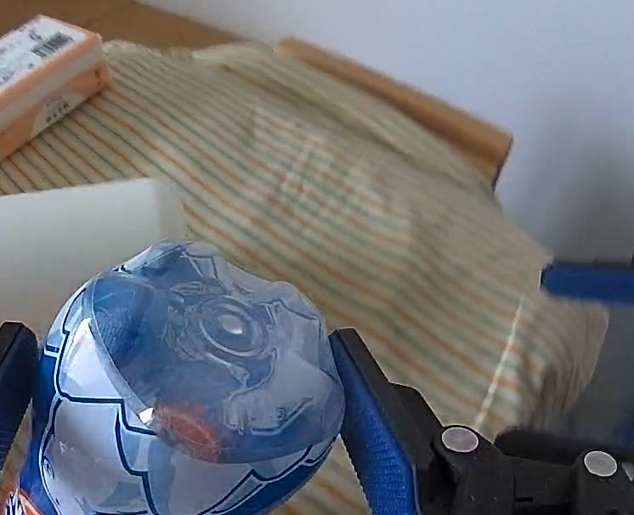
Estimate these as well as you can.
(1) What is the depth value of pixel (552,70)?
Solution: 30.6 in
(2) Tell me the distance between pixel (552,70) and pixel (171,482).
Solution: 34.8 in
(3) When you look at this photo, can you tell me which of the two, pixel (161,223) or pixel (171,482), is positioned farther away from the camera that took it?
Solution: pixel (161,223)
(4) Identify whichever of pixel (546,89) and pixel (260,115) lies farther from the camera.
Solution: pixel (546,89)
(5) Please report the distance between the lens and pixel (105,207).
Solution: 8.0 in
